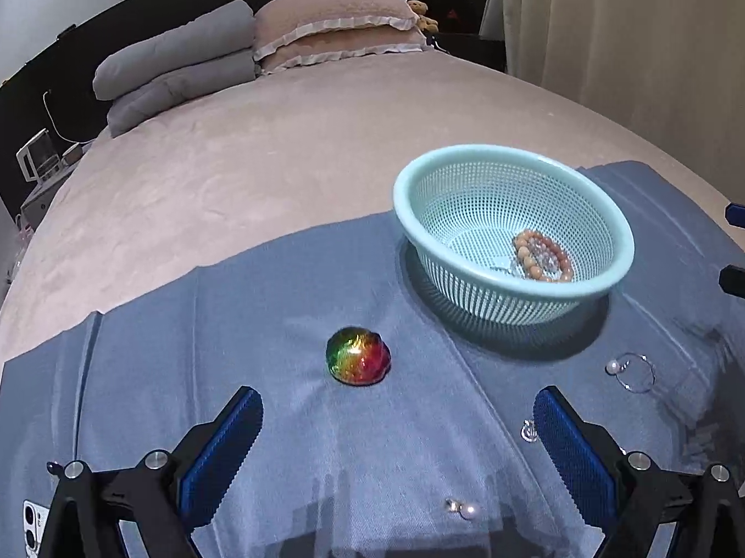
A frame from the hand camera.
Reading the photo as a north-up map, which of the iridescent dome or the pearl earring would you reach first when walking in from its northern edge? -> the iridescent dome
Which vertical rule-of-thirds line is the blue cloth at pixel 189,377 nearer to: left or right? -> left
